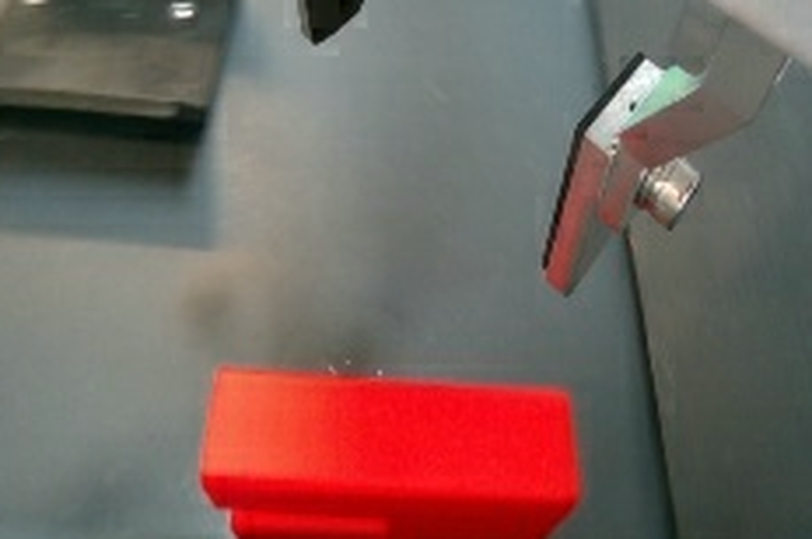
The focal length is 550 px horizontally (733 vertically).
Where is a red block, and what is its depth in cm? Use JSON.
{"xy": [295, 460], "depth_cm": 14.4}
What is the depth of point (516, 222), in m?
0.26
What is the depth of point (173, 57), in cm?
28.0
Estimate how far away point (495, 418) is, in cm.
15.3
